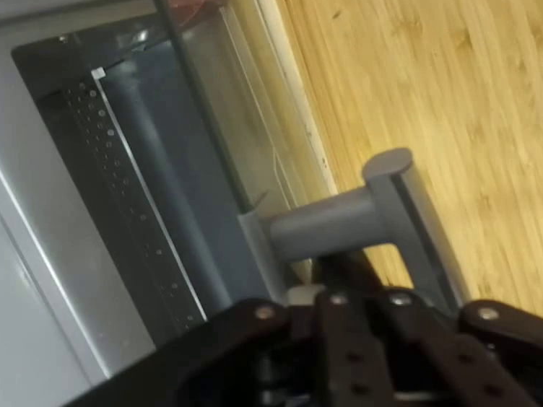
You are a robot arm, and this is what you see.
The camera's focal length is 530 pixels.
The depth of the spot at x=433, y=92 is 35.7 centimeters.
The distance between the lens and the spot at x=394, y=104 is 36.9 centimeters.
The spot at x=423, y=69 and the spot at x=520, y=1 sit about 6.5 centimeters from each other.
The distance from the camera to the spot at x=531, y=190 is 35.6 centimeters.
